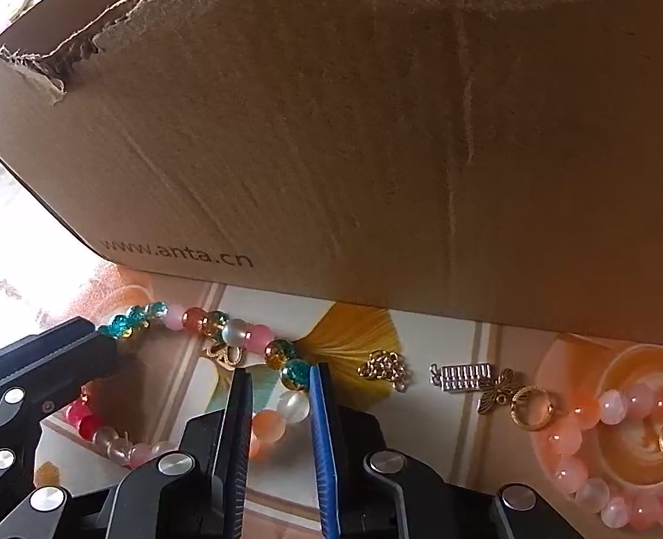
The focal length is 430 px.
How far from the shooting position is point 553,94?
0.059 metres

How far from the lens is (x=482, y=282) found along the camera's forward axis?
0.366 feet

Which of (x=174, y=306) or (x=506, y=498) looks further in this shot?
(x=174, y=306)

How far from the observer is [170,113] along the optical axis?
0.087 meters

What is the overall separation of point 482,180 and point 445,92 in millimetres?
22

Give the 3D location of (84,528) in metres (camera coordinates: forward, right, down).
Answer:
(0.058, -0.044, 0.048)

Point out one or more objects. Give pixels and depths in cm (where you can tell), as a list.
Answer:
- gold ring (533,409)
- bronze butterfly charm (499,391): 11.6 cm

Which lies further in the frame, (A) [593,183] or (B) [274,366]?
(B) [274,366]

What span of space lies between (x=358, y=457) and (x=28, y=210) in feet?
0.933

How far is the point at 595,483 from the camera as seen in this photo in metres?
0.093

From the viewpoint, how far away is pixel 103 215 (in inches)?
5.68

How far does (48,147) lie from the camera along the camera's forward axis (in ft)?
0.368

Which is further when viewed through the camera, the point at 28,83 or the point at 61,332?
the point at 61,332

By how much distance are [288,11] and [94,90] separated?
5.6cm

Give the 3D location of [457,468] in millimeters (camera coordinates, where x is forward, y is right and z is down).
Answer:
(108, 37, 55)

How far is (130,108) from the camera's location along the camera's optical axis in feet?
0.291

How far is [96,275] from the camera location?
0.187m

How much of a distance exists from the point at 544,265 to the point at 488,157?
0.038 meters
